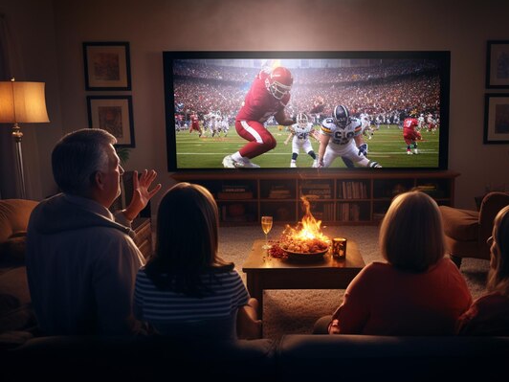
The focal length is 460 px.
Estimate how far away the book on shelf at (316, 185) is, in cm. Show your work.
Edges: (301, 185), (331, 185)
True size: about 35.9 cm
Apparent size = 331 - 301 = 30 px
Distance = focal length * true size / apparent size = 460 * 35.9 / 30 = 550.5 cm
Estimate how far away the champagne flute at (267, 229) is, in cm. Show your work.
Edges: (266, 215), (266, 247)
True size: about 20.7 cm
Apparent size = 247 - 215 = 32 px
Distance = focal length * true size / apparent size = 460 * 20.7 / 32 = 297.6 cm
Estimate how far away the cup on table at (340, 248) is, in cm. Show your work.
Edges: (339, 237), (339, 259)
True size: about 14.2 cm
Apparent size = 259 - 237 = 22 px
Distance = focal length * true size / apparent size = 460 * 14.2 / 22 = 296.9 cm
